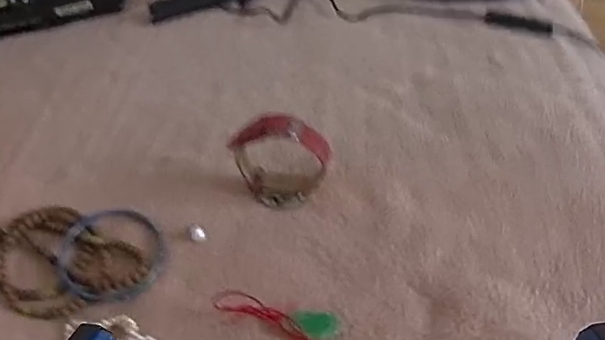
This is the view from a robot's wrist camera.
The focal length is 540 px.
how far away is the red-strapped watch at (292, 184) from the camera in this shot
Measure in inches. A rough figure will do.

13 inches

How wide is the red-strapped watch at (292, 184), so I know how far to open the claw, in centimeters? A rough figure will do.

6 centimeters

